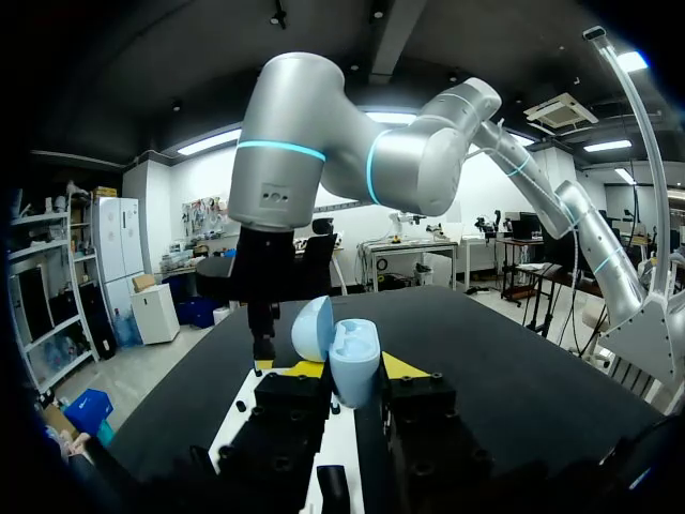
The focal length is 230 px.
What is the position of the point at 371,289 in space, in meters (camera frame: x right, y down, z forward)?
(0.160, 0.232, 2.624)

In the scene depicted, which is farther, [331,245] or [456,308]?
[331,245]

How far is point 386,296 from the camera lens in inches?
26.47

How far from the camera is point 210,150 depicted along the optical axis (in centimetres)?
265.4

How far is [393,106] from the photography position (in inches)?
93.14

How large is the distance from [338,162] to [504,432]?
34.2cm

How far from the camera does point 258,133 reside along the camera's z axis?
0.531 ft

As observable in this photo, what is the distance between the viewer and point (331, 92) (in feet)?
0.535

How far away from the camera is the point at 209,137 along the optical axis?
7.198 feet

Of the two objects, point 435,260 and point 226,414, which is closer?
point 226,414

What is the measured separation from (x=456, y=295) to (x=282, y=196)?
570 mm

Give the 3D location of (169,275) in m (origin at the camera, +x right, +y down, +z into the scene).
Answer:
(-2.645, 0.085, 2.355)

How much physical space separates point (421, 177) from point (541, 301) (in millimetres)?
3102

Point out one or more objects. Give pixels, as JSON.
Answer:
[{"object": "case", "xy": [355, 358]}]

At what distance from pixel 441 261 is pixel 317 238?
5.433 ft

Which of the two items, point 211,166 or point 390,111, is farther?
point 211,166

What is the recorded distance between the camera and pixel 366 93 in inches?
91.67

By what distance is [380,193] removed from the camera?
0.769 ft
